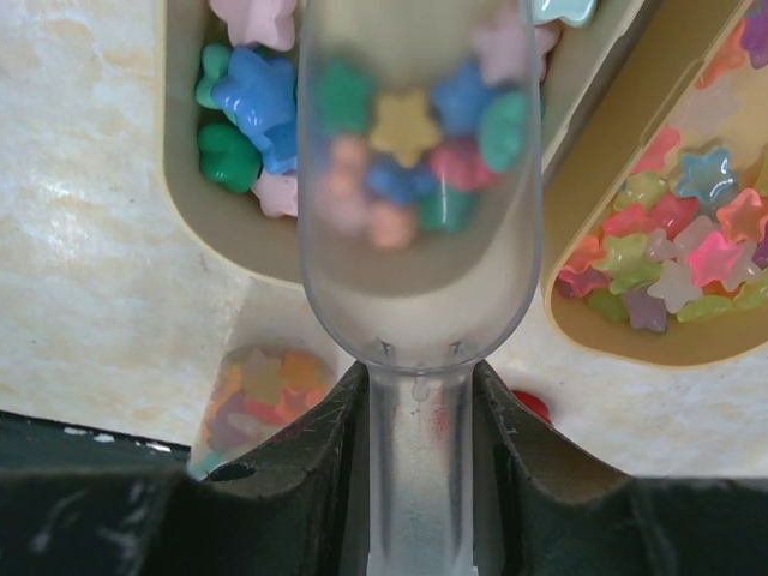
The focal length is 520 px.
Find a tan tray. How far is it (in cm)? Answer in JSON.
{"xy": [691, 24], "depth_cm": 12.8}
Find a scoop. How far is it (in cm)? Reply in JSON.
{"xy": [419, 165], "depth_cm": 10.3}
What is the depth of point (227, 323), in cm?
25.2
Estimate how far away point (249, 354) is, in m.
0.261
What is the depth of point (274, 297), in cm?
23.9
